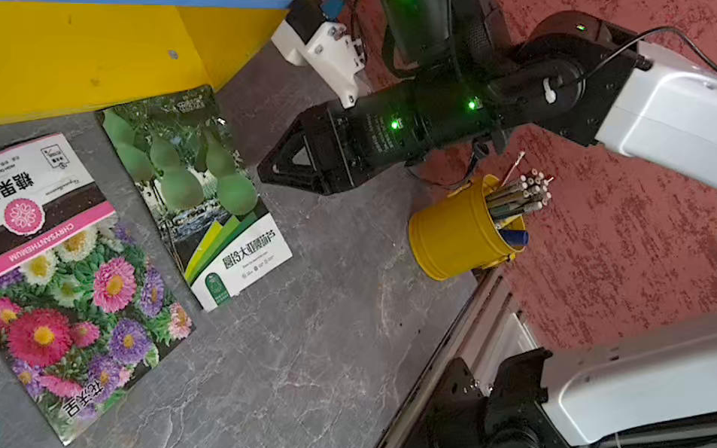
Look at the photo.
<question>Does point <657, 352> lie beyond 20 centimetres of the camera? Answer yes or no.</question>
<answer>yes</answer>
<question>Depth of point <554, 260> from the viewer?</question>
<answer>76.3 centimetres</answer>
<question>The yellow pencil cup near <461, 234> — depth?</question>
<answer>61.3 centimetres</answer>
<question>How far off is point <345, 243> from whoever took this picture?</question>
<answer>56.7 centimetres</answer>
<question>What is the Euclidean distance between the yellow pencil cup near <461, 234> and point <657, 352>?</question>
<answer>25.2 centimetres</answer>
